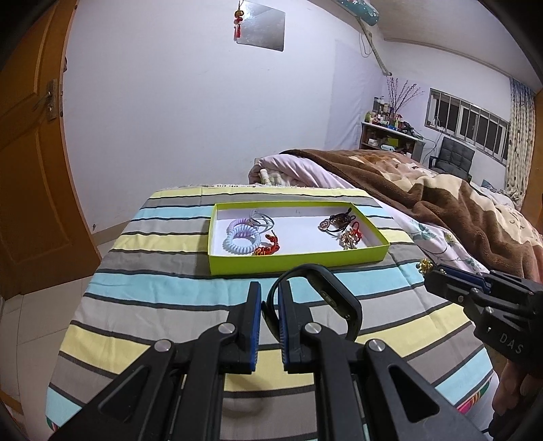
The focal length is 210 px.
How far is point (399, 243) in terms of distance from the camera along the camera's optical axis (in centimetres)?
34.5

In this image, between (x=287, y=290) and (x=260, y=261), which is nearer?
(x=287, y=290)

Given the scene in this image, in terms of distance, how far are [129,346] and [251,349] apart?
0.191 meters

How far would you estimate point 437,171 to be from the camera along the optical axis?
61.90 inches

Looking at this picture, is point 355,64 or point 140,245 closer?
point 140,245

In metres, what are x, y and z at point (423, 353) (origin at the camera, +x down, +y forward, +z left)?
(0.147, 0.169, -0.189)

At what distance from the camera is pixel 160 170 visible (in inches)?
43.85

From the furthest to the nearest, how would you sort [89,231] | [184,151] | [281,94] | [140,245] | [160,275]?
1. [281,94]
2. [184,151]
3. [89,231]
4. [140,245]
5. [160,275]

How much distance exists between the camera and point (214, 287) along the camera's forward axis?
0.253 m

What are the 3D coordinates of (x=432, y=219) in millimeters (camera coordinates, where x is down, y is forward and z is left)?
(-44, 511, -520)

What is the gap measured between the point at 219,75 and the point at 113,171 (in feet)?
2.822

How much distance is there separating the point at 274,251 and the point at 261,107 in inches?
52.75

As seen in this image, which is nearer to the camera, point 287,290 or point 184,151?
point 287,290

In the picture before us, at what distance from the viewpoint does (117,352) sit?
15.3cm

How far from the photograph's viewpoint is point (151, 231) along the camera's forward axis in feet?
1.111

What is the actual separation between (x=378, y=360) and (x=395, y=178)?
0.935 metres

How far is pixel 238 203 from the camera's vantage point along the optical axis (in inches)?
14.84

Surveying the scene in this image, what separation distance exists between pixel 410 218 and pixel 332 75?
171.0cm

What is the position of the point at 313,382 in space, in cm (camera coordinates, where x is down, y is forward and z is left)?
(14.2, 15.9, -4.3)

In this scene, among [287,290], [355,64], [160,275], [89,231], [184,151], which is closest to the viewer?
[287,290]

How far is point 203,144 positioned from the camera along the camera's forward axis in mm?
1196

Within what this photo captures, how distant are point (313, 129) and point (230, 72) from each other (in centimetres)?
92.4

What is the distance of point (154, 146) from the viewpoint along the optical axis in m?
1.014
